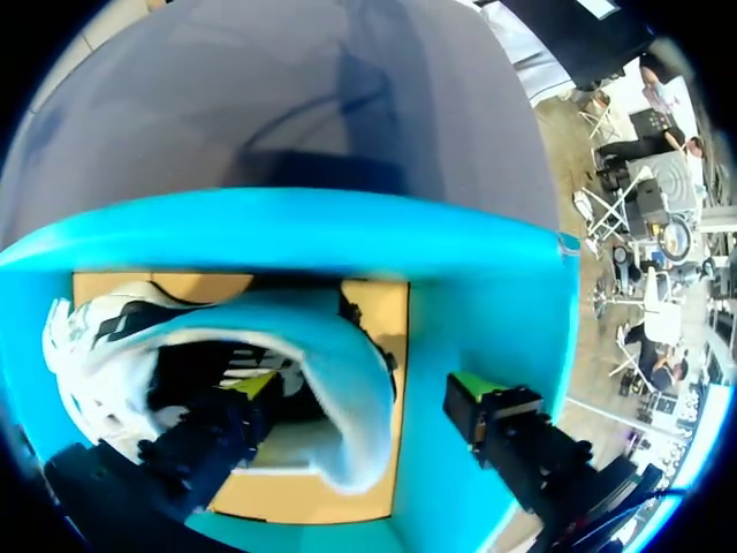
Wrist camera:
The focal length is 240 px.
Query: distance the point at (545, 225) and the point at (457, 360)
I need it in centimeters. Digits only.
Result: 23.6
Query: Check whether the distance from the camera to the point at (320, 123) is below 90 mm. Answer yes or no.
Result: No.
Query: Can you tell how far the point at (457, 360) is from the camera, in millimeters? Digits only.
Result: 119
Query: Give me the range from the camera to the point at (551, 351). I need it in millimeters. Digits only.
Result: 62
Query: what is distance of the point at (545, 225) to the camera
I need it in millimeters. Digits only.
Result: 236
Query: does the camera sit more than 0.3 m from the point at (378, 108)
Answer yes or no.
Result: No.
